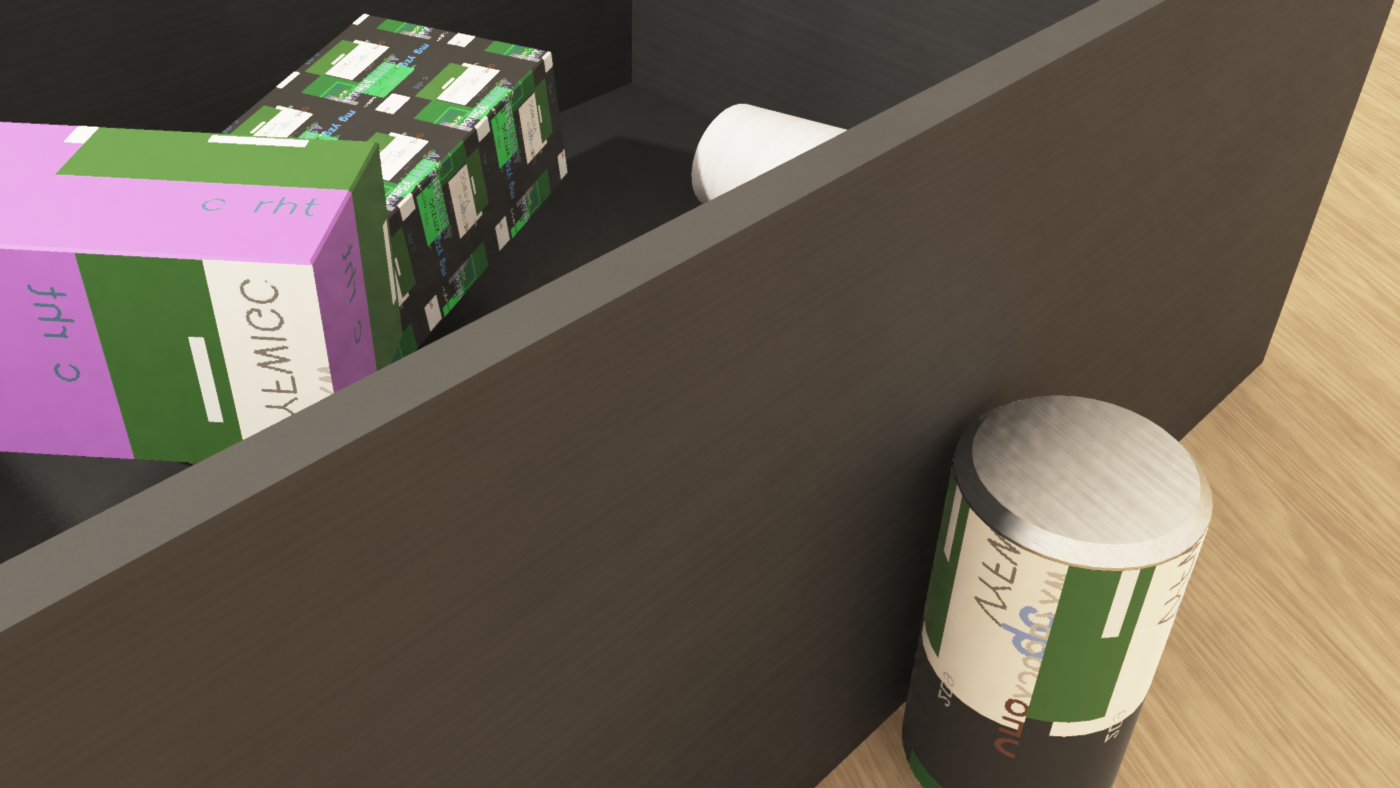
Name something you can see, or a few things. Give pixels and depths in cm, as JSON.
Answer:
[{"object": "can", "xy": [1050, 594], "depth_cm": 33.0}]

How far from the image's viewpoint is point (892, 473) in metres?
0.34

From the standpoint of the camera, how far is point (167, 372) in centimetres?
35.6

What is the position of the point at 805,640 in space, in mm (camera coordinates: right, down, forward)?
(28, 65, 351)

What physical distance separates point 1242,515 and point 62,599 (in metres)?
0.45

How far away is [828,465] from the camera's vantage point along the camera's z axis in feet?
1.03

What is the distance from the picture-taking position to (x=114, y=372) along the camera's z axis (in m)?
0.36

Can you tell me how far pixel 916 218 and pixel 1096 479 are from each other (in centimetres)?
9.5

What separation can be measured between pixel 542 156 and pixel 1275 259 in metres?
0.30

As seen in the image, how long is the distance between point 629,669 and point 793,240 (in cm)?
10.0

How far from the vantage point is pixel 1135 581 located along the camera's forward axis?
32.5cm

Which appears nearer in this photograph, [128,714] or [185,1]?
[128,714]

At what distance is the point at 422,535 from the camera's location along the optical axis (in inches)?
8.50

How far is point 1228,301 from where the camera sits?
50.3 centimetres

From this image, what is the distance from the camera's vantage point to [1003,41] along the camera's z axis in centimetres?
59.5

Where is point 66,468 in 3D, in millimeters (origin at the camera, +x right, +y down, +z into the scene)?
(-242, 28, 508)

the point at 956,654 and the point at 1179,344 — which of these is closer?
the point at 956,654

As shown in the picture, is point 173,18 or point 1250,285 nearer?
point 1250,285
